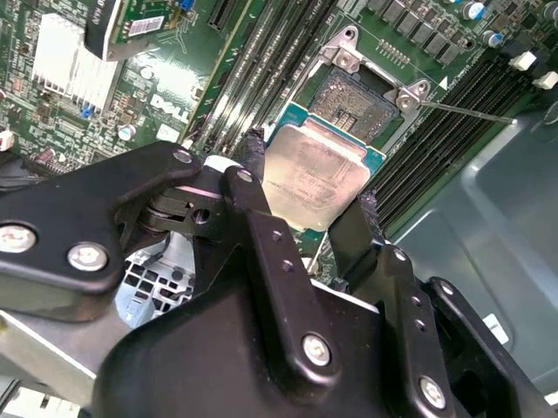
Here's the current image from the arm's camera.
**How much distance separates the camera from pixel (x=346, y=35)? (Unit: metres) A rough figure will do. Use a full sentence.**
The scene depth at pixel (x=346, y=35) is 0.20 m.

**I want the one farther from the camera, pixel (x=365, y=235) or pixel (x=99, y=117). Use a full sentence.**
Ranking pixel (x=365, y=235) and pixel (x=99, y=117) by depth, the farther comes out as pixel (x=99, y=117).

**Verify: pixel (x=295, y=303) has smaller depth from the camera than pixel (x=336, y=106). Return a boolean.**
True

**How far does the camera sit from pixel (x=479, y=57)? (Unit: metres) A rough figure will do. Use a full sentence.**
In this image, the depth of pixel (x=479, y=57) is roughly 0.20 m.

**Can you tell how far pixel (x=261, y=64) is from the camera? (Unit: metres) A rough figure will do. Use a full sentence.**
The estimated depth of pixel (x=261, y=64) from the camera is 0.21 m.

**Say how far pixel (x=99, y=117) is from pixel (x=365, y=235). (Unit: metres) A rough figure will do. Use a full sentence.**
Pixel (x=365, y=235) lies at a distance from pixel (x=99, y=117) of about 0.20 m.

